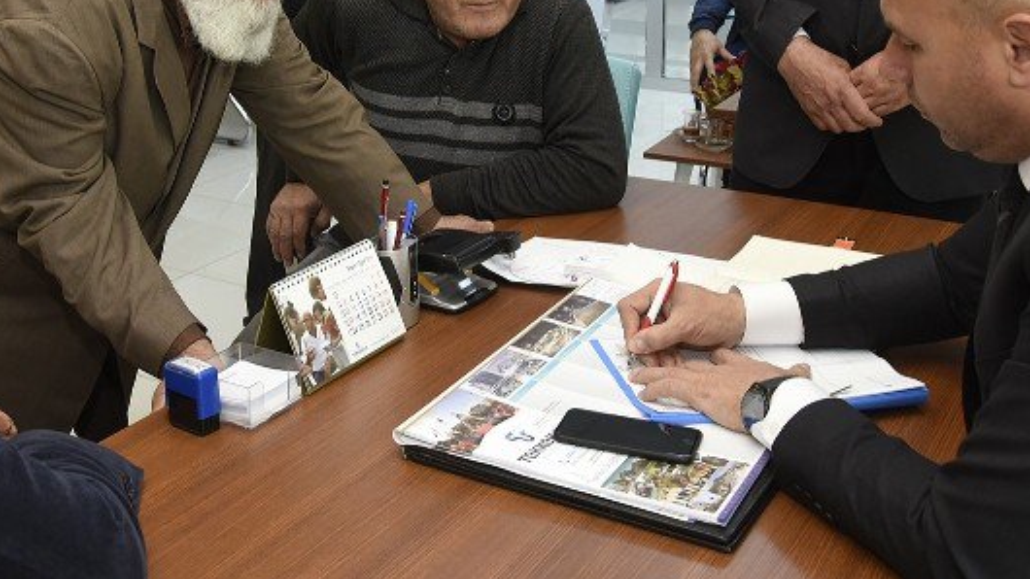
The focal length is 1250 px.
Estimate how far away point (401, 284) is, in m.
1.807
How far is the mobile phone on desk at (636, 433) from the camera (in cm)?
141.4
